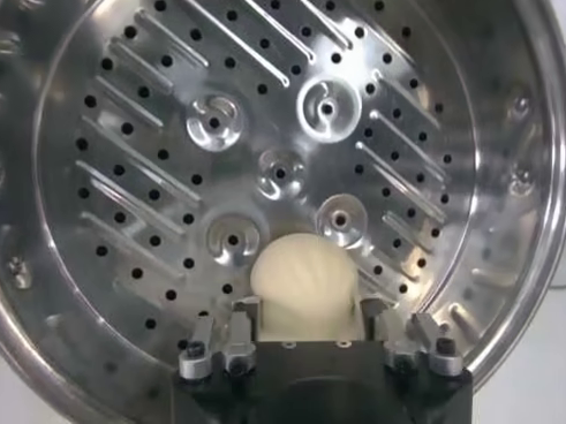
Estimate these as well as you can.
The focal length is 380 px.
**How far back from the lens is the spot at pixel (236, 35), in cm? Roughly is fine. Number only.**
23

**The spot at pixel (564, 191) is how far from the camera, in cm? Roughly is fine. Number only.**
20

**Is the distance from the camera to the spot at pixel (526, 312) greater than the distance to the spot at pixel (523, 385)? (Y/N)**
N.

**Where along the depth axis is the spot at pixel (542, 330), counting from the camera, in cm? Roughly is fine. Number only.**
47

